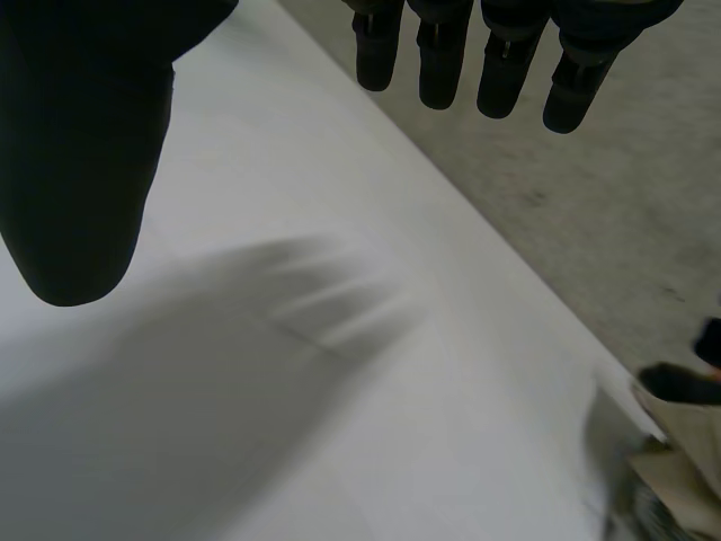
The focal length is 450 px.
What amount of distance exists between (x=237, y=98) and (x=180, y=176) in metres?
0.145

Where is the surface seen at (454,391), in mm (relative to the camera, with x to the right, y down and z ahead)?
(58, 74, 265)

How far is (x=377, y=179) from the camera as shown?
1.462ft

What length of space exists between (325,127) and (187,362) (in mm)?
334

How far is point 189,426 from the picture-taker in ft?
0.484

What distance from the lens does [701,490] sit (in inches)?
9.60

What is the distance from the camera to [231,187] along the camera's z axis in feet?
0.858

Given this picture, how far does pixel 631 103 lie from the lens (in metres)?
0.554

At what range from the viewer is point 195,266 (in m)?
0.199

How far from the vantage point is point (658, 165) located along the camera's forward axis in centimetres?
54.9

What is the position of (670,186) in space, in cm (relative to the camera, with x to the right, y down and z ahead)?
(39.1, -10.0, 54.7)

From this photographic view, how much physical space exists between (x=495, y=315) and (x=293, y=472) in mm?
282

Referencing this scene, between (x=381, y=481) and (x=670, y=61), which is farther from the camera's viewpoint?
(x=670, y=61)

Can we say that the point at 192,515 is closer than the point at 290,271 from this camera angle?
Yes

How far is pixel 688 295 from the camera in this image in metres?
0.555

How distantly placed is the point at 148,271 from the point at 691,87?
63.0 centimetres

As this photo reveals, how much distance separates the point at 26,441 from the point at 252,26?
55.2cm

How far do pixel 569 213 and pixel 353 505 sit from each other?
1.822 feet

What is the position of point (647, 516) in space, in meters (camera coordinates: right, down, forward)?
(0.168, 0.145, 0.255)

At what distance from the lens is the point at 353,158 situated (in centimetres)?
44.0

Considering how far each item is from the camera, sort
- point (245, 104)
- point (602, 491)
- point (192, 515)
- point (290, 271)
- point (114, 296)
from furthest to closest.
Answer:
point (245, 104) → point (602, 491) → point (290, 271) → point (114, 296) → point (192, 515)

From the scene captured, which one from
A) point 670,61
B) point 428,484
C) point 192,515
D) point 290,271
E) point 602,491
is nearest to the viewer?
point 192,515

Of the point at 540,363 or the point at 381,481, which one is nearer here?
the point at 381,481
